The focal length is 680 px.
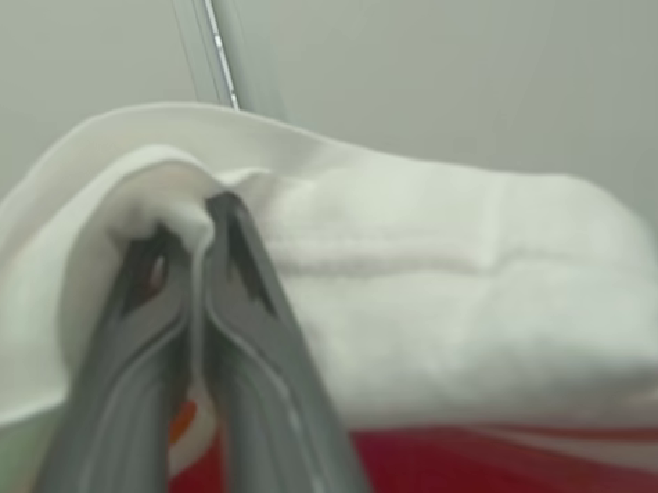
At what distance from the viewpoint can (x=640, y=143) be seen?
66.3 cm

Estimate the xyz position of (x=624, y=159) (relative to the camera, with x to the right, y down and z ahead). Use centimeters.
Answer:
(26.3, -8.0, 65.9)

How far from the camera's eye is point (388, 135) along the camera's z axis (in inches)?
23.14

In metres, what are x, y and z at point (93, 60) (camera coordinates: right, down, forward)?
(-0.191, -0.151, 0.523)

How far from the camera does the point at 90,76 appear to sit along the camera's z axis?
52.1 centimetres

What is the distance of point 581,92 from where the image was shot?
0.652 metres

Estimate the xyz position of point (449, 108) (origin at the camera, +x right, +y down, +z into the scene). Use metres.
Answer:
(0.104, -0.121, 0.613)

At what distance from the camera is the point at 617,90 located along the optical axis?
2.161 ft

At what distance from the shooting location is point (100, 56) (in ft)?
1.723

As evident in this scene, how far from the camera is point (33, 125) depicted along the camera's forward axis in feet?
1.654

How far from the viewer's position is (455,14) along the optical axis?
0.616m

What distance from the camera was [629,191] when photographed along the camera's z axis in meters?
0.651
